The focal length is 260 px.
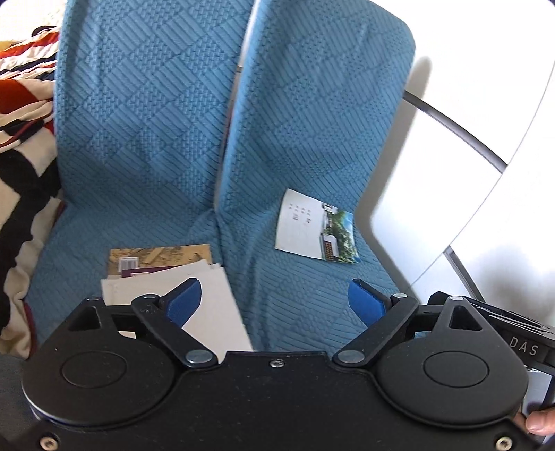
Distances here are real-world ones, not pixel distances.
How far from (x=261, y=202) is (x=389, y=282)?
1.127 ft

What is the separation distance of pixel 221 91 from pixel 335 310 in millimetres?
444

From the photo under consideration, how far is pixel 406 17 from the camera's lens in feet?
1.691

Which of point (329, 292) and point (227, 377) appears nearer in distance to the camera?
point (227, 377)

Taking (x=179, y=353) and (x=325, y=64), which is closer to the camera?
(x=179, y=353)

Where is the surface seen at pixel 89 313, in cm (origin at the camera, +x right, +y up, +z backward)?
(-6.9, -3.5, -7.3)

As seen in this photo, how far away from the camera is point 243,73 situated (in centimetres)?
39.4

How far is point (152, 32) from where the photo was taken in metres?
0.322

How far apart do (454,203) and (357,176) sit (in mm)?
245

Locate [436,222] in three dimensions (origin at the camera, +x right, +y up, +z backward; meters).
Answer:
(0.380, -0.009, -0.539)

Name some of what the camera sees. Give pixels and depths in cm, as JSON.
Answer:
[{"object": "building", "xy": [330, 247], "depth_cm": 57.6}, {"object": "blue textured fabric seat", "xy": [146, 194], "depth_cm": 49.4}, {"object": "barcode label", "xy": [128, 264], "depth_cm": 39.0}]

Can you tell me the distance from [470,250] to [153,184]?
0.690 metres

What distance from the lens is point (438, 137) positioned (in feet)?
1.689

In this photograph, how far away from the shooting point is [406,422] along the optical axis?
3.5 cm

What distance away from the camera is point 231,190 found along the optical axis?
1.681ft

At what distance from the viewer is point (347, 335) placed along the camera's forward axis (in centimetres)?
40.7

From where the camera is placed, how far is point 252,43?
1.183 ft

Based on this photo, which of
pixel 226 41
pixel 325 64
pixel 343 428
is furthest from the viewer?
pixel 325 64
